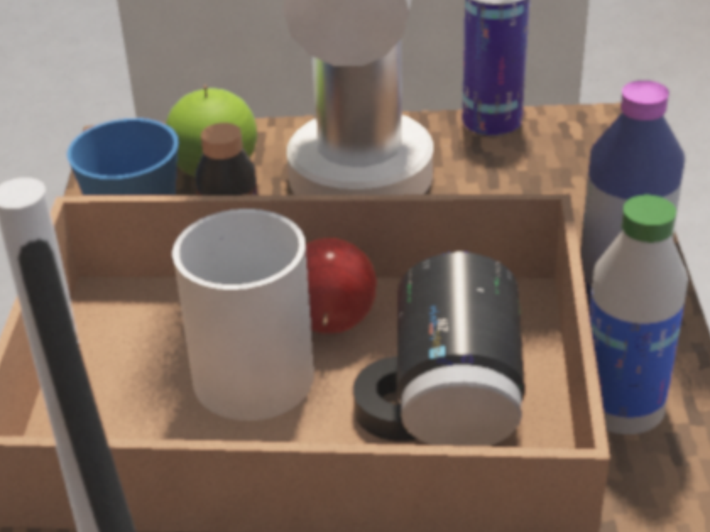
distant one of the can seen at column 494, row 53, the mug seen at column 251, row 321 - The can.
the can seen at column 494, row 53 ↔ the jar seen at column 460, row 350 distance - 39 centimetres.
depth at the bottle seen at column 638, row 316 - 77 centimetres.
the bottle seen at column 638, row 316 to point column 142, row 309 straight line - 37 centimetres.
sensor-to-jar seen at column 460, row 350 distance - 76 centimetres.
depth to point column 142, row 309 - 94 centimetres.
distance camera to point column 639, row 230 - 75 centimetres.
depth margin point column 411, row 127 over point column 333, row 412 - 22 centimetres.
